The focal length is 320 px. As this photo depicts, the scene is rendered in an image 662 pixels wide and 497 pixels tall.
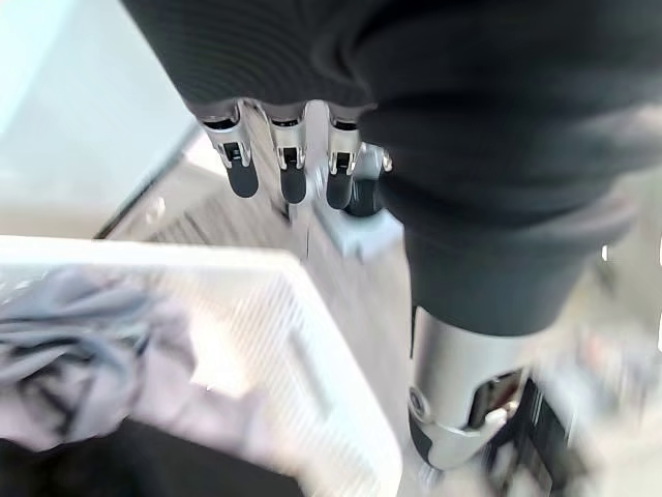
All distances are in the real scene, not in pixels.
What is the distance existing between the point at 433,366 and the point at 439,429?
2.7 centimetres

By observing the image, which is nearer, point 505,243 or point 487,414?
point 505,243

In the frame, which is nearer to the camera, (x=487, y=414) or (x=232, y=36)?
(x=232, y=36)

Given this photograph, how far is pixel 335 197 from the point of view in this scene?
19.3 centimetres

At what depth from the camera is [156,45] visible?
0.229 feet

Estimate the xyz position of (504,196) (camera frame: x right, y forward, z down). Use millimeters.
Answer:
(30, 59, -13)

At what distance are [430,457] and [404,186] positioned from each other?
10.1 cm

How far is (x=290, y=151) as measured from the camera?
0.17 metres

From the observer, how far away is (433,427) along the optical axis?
10.9cm

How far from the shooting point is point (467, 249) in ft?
0.23

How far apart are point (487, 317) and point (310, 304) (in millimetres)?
298

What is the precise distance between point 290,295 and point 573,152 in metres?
0.35

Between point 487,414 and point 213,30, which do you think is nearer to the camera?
point 213,30

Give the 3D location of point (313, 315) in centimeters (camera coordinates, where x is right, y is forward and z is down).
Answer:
(-2.7, 36.4, 5.4)

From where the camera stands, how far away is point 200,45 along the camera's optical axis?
2.60 inches

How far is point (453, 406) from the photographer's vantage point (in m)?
0.10

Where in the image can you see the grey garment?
(84, 321)

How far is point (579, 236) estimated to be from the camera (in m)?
0.06
